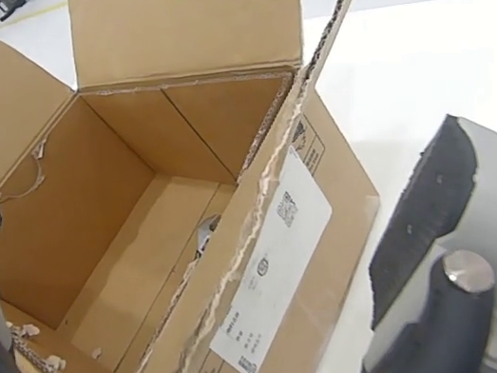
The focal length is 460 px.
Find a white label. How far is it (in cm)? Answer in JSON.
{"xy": [296, 215], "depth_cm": 29.9}
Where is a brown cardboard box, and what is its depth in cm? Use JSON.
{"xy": [182, 121], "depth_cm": 44.3}
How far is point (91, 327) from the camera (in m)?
0.480
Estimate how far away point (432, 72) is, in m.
0.448
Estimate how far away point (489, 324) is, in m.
0.066
